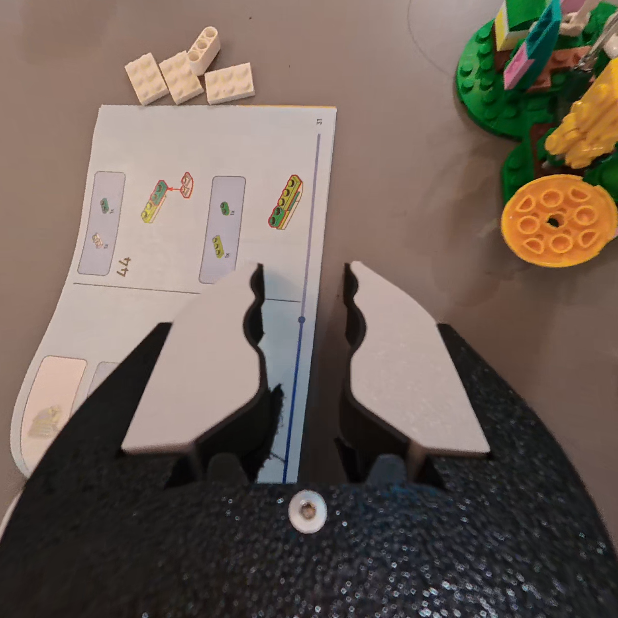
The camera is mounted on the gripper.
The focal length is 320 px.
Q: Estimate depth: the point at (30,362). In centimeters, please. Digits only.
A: 16.0
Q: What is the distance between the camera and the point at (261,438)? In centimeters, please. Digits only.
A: 7.8
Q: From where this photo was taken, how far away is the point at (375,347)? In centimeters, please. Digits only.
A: 8.6
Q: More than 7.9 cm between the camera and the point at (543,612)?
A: No
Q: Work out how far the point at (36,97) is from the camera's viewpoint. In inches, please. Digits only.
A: 6.6
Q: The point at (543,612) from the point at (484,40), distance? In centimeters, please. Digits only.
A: 19.6
